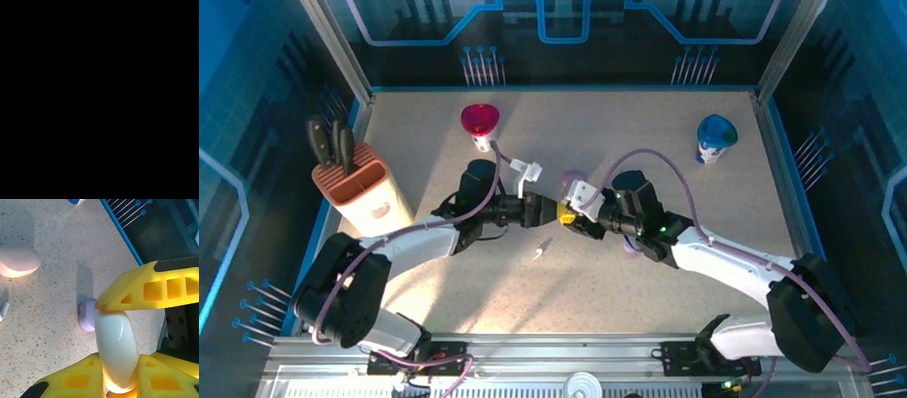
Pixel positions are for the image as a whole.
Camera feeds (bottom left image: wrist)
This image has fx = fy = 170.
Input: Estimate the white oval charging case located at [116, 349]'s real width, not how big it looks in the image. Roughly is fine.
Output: 2 centimeters.
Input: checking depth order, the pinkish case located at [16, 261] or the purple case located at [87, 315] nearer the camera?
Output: The pinkish case.
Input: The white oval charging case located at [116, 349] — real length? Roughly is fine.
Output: 4 centimeters.
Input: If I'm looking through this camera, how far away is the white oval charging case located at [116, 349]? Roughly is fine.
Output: 8 centimeters.
